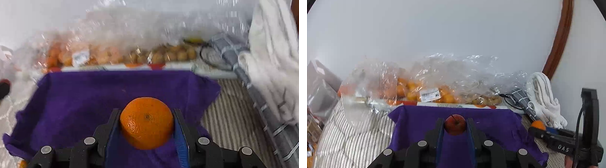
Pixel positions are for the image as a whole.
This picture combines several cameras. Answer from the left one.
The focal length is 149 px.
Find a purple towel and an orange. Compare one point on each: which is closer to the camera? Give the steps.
Purple towel: pixel (95, 99), depth ~ 27.1 cm
Orange: pixel (146, 123), depth ~ 9.6 cm
Compare the depths: 9.6 < 27.1
Answer: orange
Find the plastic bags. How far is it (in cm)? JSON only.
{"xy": [143, 31], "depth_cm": 30.9}
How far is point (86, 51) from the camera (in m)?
0.346
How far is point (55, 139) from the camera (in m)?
0.212
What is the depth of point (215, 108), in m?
0.227
